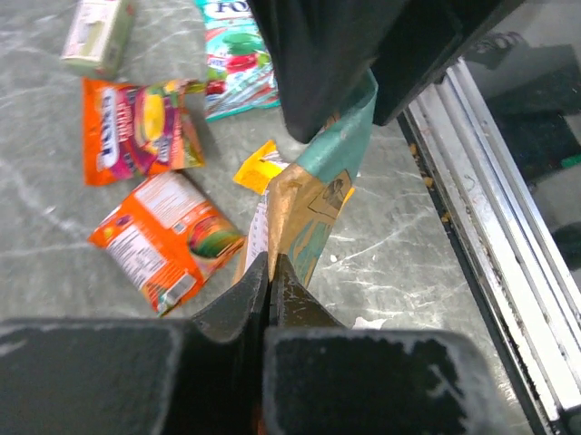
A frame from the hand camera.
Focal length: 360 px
Seen from the camera, the small white box near (97, 34) lies at a depth of 18 in.
The scene depth at the metal rail near (490, 227) is 16 in.
A straight line from the metal rail near (490, 227) to the small white box near (97, 34) would be 21 in long.
The depth gap between the point at (280, 302) and the farther point at (116, 69) is 15 in.
The distance between the lens and the point at (72, 111) is 19 in.
As far as I can tell, the point at (317, 130) is 5 in from the camera.
